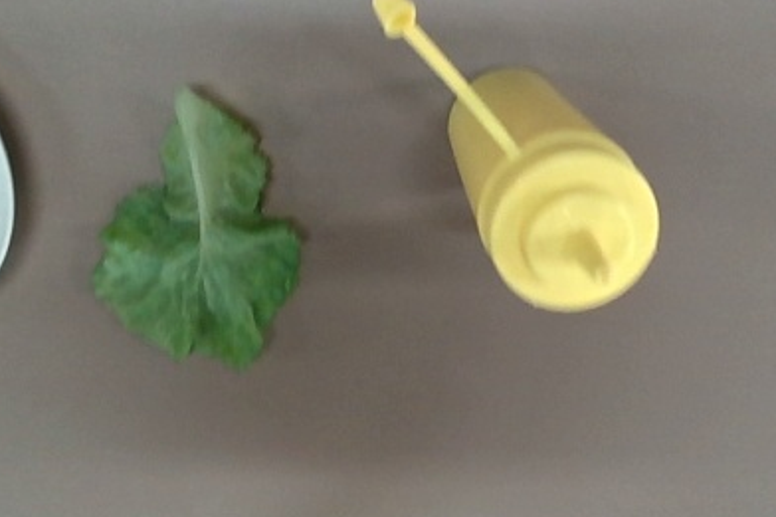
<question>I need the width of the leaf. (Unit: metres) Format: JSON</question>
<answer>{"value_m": 0.108}</answer>
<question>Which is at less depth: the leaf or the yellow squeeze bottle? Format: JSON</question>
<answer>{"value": "yellow squeeze bottle"}</answer>
